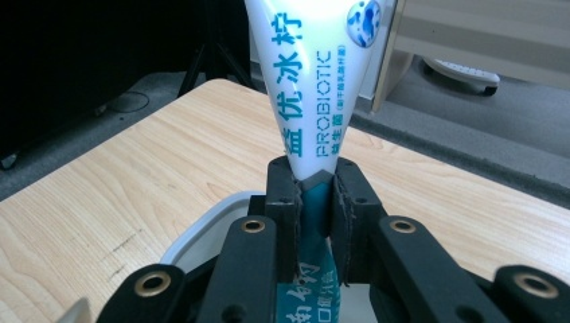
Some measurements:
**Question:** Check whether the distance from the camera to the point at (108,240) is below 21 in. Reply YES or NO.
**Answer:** YES.

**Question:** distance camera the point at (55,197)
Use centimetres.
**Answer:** I'd estimate 31.2 cm.

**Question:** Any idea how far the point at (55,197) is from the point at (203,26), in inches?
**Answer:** Around 45.5 in, point to point.

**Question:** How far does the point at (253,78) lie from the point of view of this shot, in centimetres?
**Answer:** I'd say 173.5 cm.

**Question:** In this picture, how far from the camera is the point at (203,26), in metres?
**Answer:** Depth: 1.275 m.

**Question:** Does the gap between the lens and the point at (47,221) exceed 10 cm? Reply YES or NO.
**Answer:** YES.

